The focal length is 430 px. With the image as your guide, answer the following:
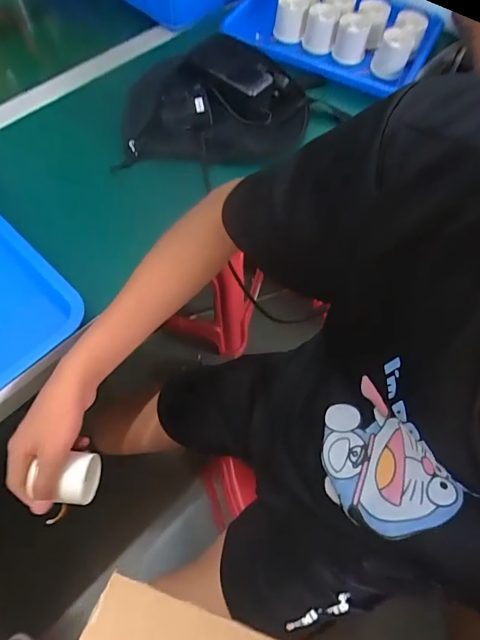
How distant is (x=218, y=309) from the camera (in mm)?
1109

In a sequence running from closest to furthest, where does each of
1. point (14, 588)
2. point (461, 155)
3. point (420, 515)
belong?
point (461, 155) < point (420, 515) < point (14, 588)

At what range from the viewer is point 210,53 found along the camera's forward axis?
23.90 inches

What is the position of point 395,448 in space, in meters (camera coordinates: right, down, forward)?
(0.160, 0.133, 0.445)

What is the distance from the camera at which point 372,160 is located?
27.4 cm

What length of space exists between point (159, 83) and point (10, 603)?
1.213 m

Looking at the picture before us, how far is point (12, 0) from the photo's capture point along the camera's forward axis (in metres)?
1.165

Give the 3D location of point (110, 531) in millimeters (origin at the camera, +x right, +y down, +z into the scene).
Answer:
(-366, 596, 1212)

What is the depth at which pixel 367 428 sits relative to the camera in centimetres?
49.1

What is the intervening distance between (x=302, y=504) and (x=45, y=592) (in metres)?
0.913

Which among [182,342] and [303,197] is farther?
[182,342]

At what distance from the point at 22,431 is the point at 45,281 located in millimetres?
170

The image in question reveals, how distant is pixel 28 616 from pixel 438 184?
1.324 m

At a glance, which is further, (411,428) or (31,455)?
(31,455)

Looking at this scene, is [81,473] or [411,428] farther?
[81,473]

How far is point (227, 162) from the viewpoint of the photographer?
2.079 ft

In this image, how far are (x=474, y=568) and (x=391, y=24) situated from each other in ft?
2.478

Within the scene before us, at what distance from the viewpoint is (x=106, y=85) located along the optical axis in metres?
0.651

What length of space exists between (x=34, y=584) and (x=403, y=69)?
1390 millimetres

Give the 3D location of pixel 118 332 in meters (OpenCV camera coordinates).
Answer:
(-0.125, 0.013, 0.441)

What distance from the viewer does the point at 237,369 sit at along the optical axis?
26.31 inches

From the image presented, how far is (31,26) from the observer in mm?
1342

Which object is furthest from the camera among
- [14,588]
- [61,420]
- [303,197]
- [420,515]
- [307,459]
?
[14,588]
